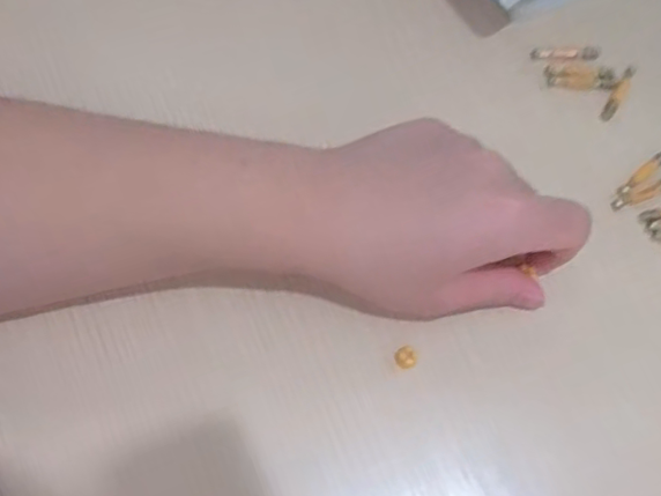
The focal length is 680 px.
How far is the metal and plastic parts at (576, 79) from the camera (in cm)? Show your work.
Endpoints: (544, 78), (618, 78)
True size: about 4.3 cm
Apparent size = 618 - 544 = 74 px
Depth = focal length * true size / apparent size = 680 * 4.3 / 74 = 39.5 cm
